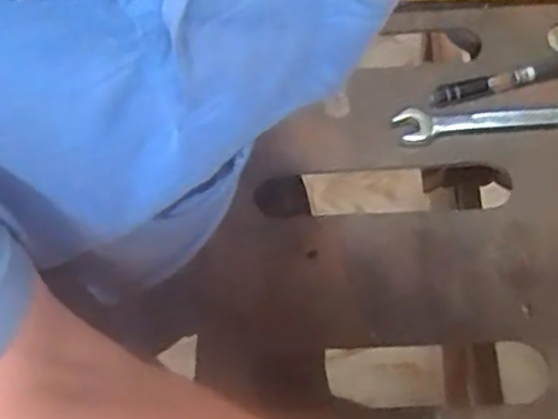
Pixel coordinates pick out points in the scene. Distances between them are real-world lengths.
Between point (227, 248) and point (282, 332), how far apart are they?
2.94 inches

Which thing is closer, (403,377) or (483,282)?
(483,282)

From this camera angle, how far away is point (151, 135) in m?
0.295

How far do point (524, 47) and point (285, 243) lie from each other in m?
0.271

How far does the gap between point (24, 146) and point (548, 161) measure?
0.424 metres

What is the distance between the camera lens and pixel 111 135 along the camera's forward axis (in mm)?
283

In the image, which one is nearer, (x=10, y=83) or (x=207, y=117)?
(x=10, y=83)

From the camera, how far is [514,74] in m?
0.617

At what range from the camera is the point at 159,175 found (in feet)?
1.049

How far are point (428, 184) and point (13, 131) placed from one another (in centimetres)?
72.2

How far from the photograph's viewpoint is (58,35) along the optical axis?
239mm

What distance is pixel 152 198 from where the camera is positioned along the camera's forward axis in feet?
1.089

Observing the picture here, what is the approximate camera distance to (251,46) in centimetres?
30.1

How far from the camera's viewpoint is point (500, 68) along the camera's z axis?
644 millimetres

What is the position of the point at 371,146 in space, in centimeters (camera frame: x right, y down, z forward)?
(7.2, -4.9, 59.3)

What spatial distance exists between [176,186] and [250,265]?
0.752 ft

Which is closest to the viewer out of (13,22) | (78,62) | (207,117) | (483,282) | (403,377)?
(13,22)

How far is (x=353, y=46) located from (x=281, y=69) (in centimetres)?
4.1

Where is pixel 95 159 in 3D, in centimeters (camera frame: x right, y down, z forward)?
(-6.8, -1.8, 28.8)

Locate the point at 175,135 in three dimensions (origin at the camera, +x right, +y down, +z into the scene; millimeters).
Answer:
(-41, -29, 304)

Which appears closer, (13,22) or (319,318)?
(13,22)

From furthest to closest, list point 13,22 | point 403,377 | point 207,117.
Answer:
point 403,377 → point 207,117 → point 13,22

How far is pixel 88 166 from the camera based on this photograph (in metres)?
0.288
